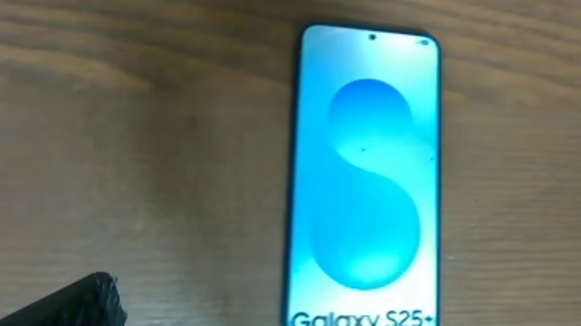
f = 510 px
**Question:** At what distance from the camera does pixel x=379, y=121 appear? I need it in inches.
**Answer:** 9.7 in

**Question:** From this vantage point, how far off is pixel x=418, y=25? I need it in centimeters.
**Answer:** 26.3 cm

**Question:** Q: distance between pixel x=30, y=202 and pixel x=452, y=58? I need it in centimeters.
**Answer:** 21.3 cm

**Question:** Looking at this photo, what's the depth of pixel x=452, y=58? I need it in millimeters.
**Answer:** 264 mm

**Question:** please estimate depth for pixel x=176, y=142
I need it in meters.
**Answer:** 0.246 m

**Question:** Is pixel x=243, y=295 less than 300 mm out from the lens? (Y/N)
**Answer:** Y

